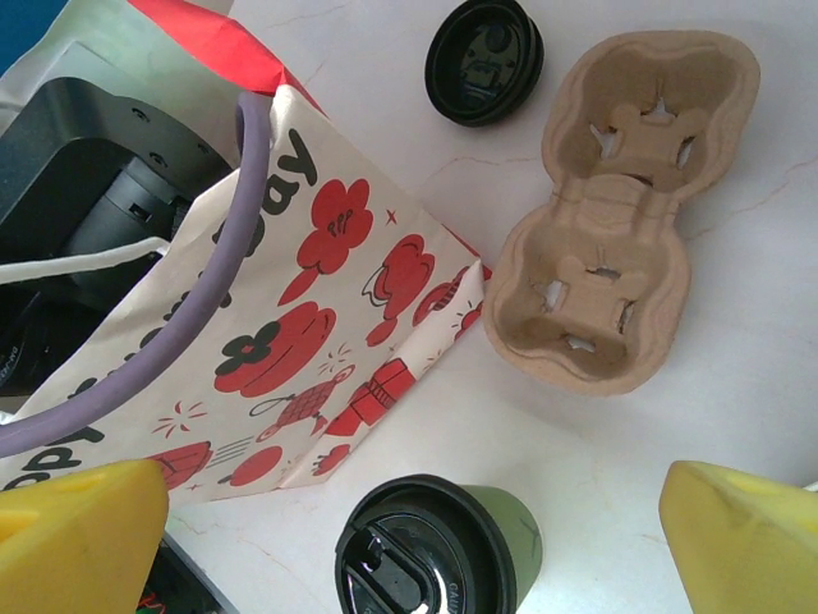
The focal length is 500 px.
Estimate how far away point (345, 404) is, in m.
0.320
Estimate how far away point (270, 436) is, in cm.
27.5
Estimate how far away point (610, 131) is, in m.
0.333
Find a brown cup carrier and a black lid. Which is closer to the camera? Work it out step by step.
Brown cup carrier: pixel (586, 294), depth ≈ 31.9 cm
Black lid: pixel (418, 544), depth ≈ 21.8 cm
Compare the depths: 21.8 < 31.9
Closer: black lid
